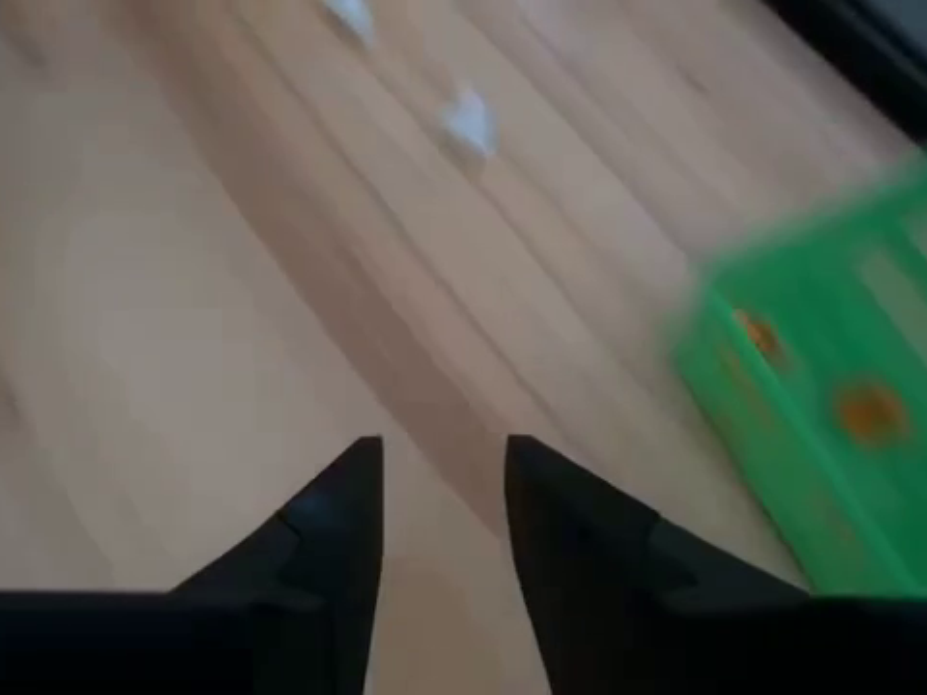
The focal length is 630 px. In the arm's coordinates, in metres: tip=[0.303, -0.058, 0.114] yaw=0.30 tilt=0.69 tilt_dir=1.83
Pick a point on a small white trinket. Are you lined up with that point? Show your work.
Small white trinket: at (468, 118)
Going straight down, the gripper lands at: (400, 511)
Offset right in the picture ~ 0.030 m
Offset up in the picture ~ 0.168 m
Picture right, in the arm's axes = (cos(yaw), sin(yaw)) = (cos(0.30), sin(0.30)) = (0.955, 0.296)
Picture up, in the arm's axes = (-sin(yaw), cos(yaw)) = (-0.296, 0.955)
Move = offset right * picture right + offset up * picture up = 0.030 * (0.955, 0.296) + 0.168 * (-0.296, 0.955) = (-0.021, 0.169) m
New position = tip + move = (0.303, -0.058) + (-0.021, 0.169) = (0.282, 0.111) m
Length of the move = sqrt((-0.021)**2 + 0.169**2) = 0.170 m
Lined up (within 0.02 m)? 0.170 >= 0.02, so no
